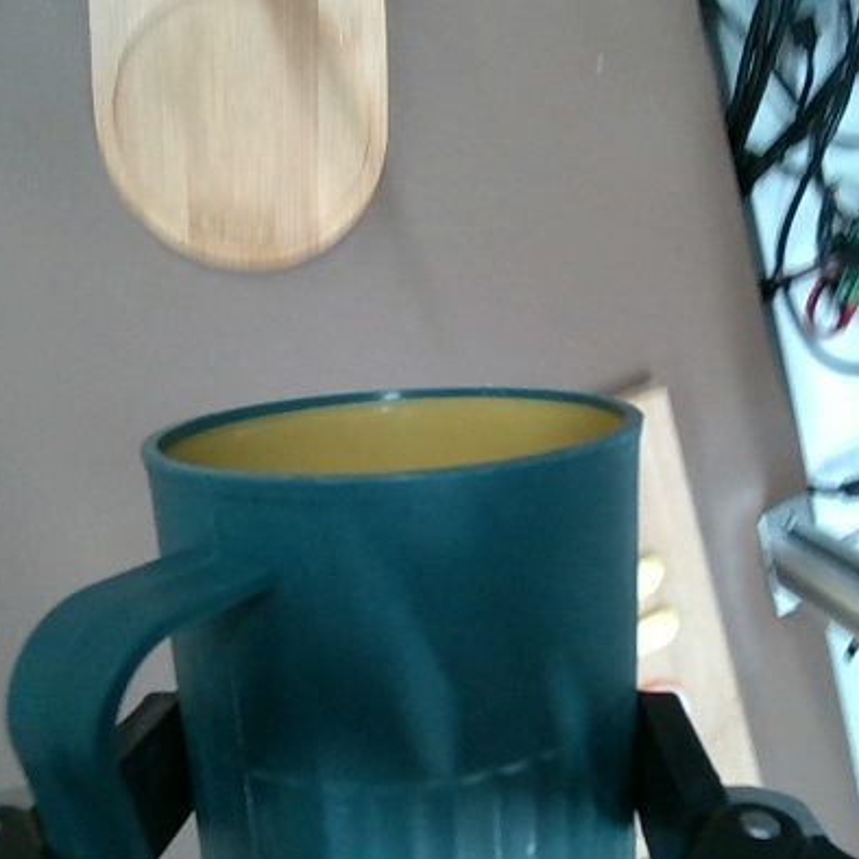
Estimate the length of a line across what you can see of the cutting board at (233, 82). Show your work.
Actual size ≈ 13.6 cm
Edge pixels: (92, 82), (386, 82)
Size in the image = 386 - 92 = 294 px
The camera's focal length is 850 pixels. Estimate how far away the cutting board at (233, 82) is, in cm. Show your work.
Distance = focal length · actual size / size in the image = 850 · 13.6 / 294 = 39.3 cm
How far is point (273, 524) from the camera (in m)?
0.102
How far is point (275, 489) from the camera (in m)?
0.101
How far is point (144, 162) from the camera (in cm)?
39.6
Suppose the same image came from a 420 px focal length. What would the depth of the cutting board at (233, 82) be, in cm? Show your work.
Distance = focal length · actual size / size in the image = 420 · 13.6 / 294 = 19.4 cm
